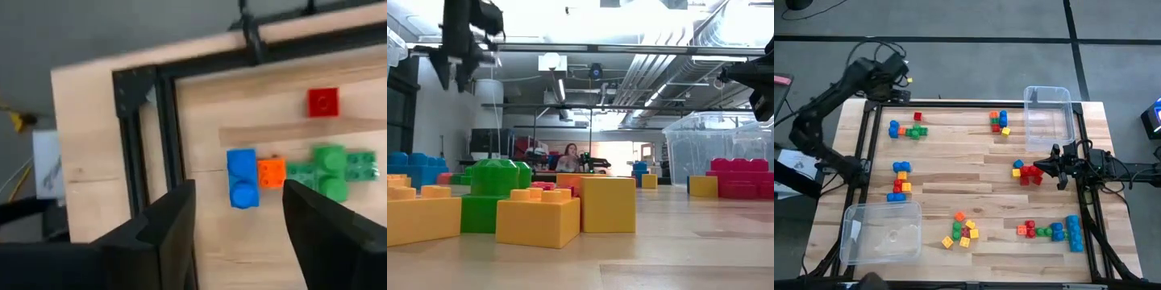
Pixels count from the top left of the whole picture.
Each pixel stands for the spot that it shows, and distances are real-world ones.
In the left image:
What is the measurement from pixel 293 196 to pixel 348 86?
25.9 centimetres

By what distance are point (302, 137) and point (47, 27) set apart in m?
1.646

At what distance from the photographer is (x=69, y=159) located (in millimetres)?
404

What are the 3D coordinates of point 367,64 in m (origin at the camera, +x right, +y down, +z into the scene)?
(0.198, -0.093, 0.279)

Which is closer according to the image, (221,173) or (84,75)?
(221,173)

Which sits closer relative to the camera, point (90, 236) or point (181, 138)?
point (181, 138)

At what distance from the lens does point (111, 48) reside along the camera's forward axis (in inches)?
54.73

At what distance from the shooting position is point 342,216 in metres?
0.068

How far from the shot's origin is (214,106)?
337mm

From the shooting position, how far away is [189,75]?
13.57 inches

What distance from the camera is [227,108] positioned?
1.088ft

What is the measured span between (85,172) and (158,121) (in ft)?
0.447

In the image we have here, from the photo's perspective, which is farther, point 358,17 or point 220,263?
point 220,263

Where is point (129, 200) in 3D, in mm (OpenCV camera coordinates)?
(-83, 73, 351)

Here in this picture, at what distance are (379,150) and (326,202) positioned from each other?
0.262 m

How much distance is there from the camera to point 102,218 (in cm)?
38.9

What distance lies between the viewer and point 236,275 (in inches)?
13.11
